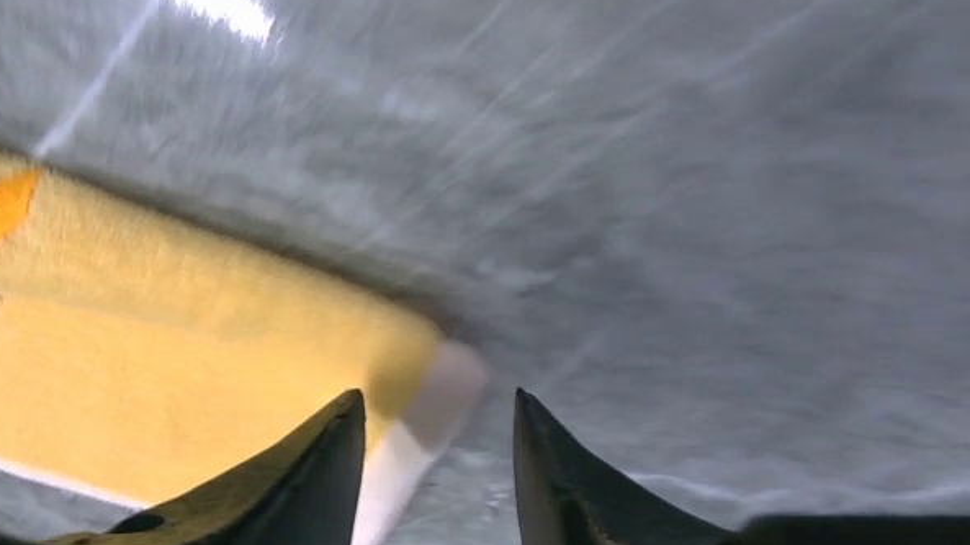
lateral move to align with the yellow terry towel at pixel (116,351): left 85mm
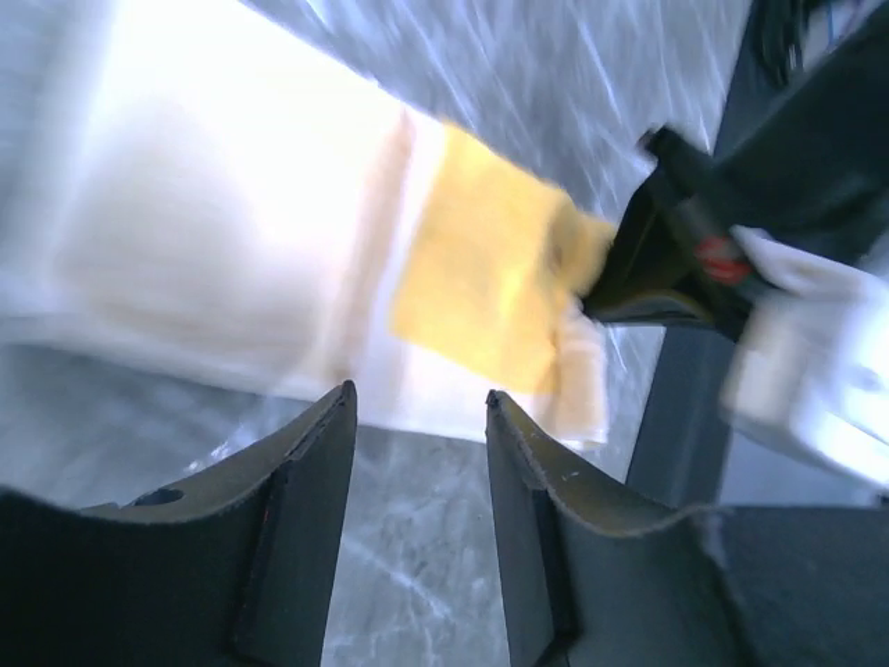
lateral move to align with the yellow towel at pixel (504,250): right 34mm
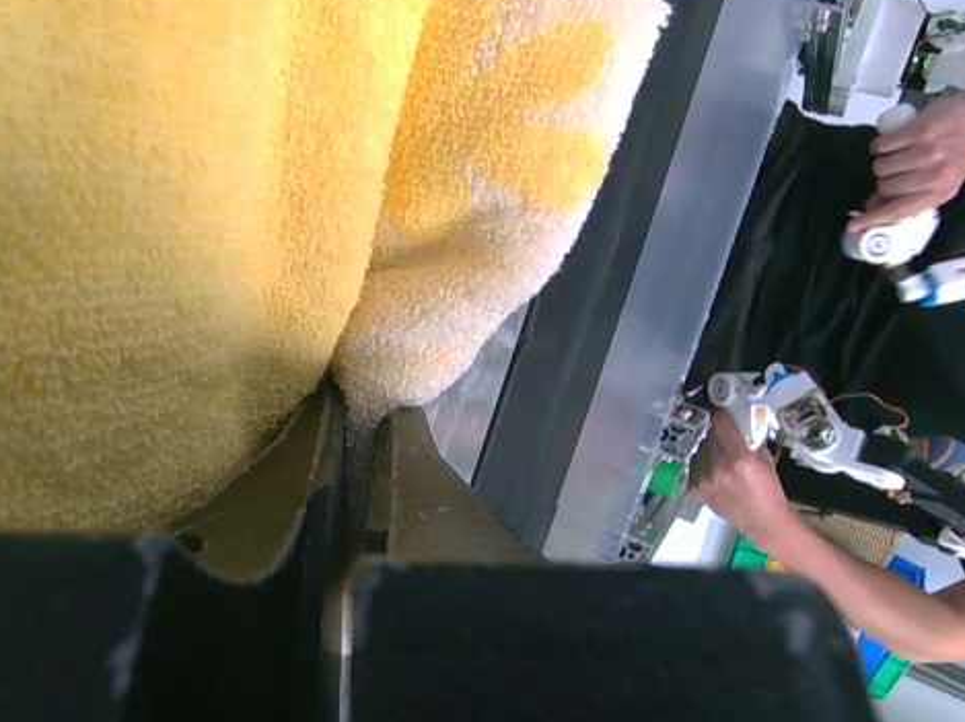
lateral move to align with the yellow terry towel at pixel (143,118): left 20mm
